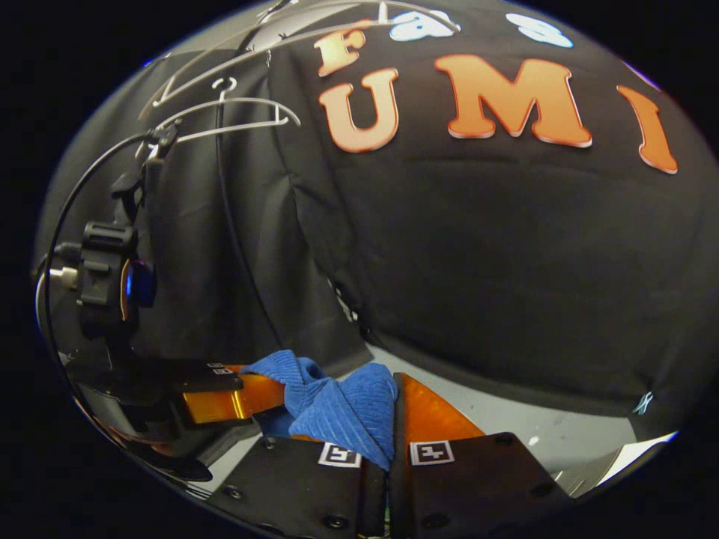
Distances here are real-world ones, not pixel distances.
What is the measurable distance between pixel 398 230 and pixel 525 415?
924 mm

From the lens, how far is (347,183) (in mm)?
836

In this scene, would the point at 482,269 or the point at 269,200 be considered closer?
the point at 482,269

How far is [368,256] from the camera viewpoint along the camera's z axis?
0.88m

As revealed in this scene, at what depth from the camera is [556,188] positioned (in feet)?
1.36

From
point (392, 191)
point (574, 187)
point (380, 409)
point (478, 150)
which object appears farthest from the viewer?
point (392, 191)

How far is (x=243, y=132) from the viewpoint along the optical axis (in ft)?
2.37

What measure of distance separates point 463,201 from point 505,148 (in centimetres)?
21.0

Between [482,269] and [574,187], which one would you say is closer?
[574,187]

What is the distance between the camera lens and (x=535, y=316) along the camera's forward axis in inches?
21.56

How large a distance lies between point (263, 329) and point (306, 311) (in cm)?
21.0

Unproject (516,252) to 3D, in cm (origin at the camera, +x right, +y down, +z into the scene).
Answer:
(41.7, -5.4, 54.3)

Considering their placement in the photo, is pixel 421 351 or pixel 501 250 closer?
pixel 501 250

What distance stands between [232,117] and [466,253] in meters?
0.93

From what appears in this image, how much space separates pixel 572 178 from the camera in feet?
1.23

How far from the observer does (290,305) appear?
873 mm

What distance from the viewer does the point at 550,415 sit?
535 mm

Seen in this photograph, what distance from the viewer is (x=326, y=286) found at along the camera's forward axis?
936 mm

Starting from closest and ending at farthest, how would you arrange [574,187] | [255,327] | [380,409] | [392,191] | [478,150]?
[380,409] → [574,187] → [478,150] → [392,191] → [255,327]

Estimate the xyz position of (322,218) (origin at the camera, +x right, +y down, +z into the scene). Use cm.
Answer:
(-15.6, -23.7, 97.1)

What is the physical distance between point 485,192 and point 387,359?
79.0 cm

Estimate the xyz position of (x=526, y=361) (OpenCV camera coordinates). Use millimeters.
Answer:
(547, 351, 603)

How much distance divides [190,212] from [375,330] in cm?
90.5
